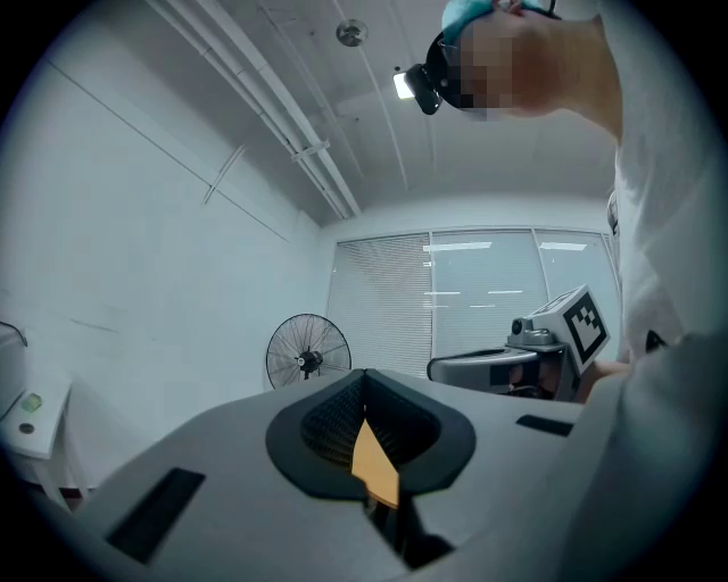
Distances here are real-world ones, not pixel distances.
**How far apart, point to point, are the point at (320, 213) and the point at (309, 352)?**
Looks like 1.95 m.

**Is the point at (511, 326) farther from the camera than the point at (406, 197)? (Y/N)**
N

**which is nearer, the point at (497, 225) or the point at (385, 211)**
The point at (497, 225) is closest.

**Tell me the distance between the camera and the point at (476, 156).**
Estimated at 1.86 m.

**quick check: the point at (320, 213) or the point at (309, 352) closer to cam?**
I'd say the point at (309, 352).

